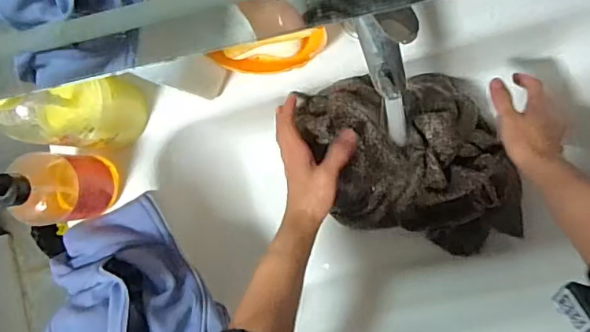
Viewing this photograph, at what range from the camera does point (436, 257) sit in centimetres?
71.0

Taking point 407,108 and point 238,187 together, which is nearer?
point 407,108

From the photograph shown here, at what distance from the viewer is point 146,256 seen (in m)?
0.584

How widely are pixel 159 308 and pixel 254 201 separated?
22.4 cm

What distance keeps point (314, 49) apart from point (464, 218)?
11.04 inches

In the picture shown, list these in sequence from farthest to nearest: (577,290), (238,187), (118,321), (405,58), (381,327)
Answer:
(238,187) > (381,327) > (405,58) > (118,321) > (577,290)

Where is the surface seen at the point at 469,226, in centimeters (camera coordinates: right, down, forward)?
(21.5, 7.4, 65.6)

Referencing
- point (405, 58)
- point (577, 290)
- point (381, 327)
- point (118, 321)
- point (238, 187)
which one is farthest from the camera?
point (238, 187)

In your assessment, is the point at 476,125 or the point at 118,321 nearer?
the point at 118,321

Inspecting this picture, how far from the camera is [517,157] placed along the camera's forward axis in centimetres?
54.5

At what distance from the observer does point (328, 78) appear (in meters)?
0.612

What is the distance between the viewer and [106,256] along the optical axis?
1.892 feet

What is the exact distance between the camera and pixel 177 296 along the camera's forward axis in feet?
1.904

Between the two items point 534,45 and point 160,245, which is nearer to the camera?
point 160,245

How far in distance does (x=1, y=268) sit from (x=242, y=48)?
1178 millimetres

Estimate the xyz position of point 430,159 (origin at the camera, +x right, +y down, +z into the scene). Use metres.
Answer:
(0.156, -0.008, 0.612)

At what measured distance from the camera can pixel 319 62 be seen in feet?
1.966

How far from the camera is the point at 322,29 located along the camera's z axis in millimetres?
548

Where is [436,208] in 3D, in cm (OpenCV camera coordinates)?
(17.5, 5.2, 65.3)

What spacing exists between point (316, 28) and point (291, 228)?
0.678ft

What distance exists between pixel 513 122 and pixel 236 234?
0.370 meters

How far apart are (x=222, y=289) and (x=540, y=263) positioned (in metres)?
0.400

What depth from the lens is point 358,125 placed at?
57.5cm
